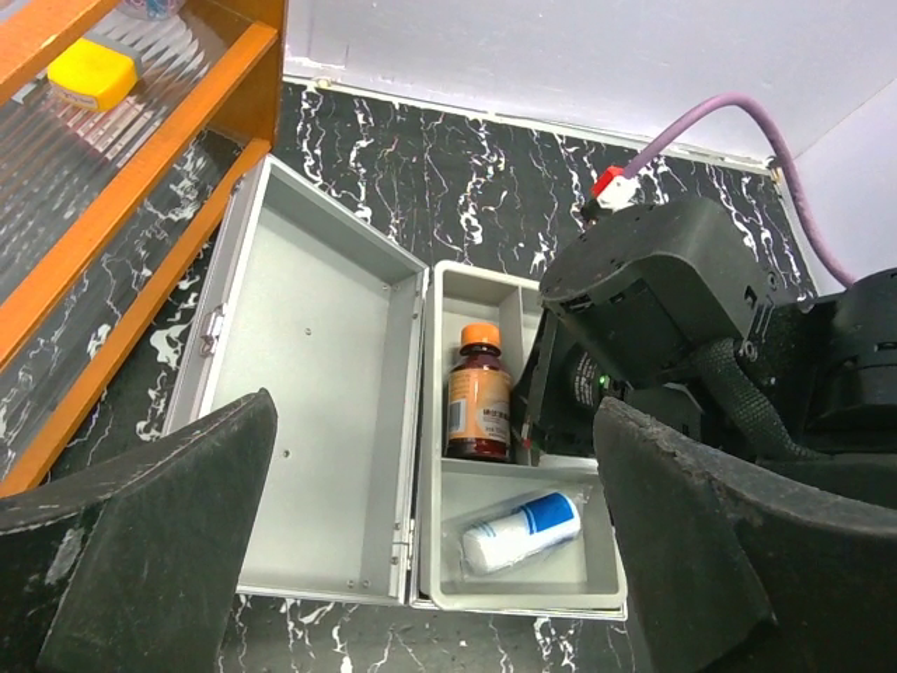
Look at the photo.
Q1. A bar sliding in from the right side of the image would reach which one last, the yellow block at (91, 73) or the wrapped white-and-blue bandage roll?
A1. The yellow block

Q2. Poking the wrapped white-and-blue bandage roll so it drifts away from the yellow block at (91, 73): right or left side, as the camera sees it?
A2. Left

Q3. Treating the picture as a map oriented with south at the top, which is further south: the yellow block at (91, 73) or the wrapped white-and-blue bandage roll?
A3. The yellow block

